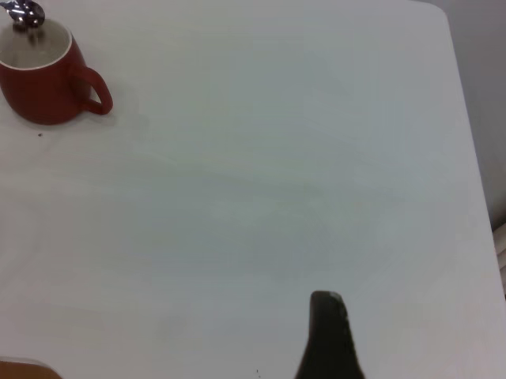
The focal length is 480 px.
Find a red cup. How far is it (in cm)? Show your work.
Pixel: (39, 91)
Opposite edges: (43, 25), (61, 121)
Span in pixels = √((61 - 43)² + (121 - 25)²) = 98 px
Real span ≈ 10.0 cm
Distance from the camera = focal length × real span / span in pixels = 480 × 10.0 / 98 = 49.0 cm
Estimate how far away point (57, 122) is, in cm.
53.7
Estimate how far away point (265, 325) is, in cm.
45.0
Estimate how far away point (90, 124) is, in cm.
54.9
